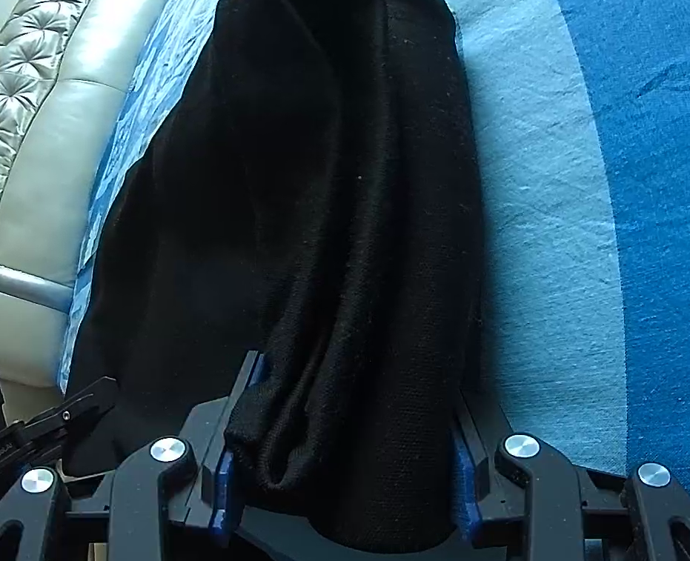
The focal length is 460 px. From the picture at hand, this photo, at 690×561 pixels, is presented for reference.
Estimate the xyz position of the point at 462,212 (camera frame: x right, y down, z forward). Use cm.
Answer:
(2.7, -1.5, 10.1)

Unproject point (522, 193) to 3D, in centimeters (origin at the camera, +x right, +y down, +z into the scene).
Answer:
(4.5, -2.2, 10.7)

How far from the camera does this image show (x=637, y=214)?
8.1 centimetres

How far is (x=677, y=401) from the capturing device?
2.63 inches

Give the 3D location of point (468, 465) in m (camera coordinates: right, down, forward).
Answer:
(0.024, 0.036, 0.080)

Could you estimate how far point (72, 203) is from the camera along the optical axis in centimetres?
102.1

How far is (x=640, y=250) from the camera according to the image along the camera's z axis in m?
0.08

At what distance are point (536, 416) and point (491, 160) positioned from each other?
6.9cm

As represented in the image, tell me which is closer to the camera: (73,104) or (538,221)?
(538,221)

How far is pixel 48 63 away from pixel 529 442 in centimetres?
151.9

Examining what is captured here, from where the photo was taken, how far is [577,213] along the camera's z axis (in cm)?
9.3

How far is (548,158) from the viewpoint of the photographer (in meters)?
0.10

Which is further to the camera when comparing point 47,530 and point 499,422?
point 499,422

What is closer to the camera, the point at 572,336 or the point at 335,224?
the point at 572,336

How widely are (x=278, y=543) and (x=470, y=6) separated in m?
0.21

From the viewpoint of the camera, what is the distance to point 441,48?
0.383 ft

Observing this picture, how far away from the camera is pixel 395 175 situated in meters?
0.10

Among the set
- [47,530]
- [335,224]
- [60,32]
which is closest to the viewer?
[47,530]

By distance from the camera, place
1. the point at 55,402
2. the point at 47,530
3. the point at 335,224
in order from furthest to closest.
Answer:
1. the point at 55,402
2. the point at 335,224
3. the point at 47,530

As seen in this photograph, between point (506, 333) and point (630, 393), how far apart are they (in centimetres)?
3.5

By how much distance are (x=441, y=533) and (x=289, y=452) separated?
4.0 cm

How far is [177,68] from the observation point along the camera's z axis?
0.62 m

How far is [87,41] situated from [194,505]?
4.963 feet
